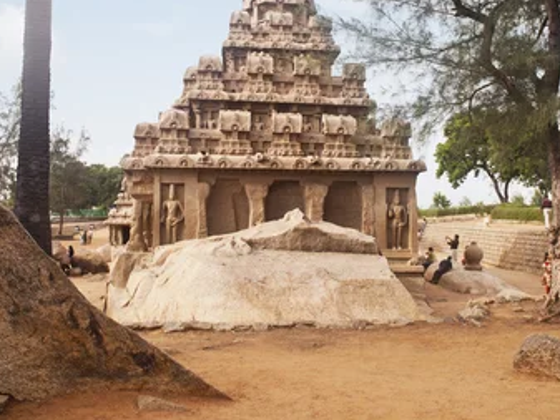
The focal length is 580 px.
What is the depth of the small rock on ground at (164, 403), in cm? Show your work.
Edge pixels: (136, 405), (185, 406)
Physical size ≈ 32.4 cm
Size in pixels = √((185 - 136)² + (406 - 405)²) = 49 px
Depth = focal length · physical size / size in pixels = 580 · 32.4 / 49 = 383.5 cm
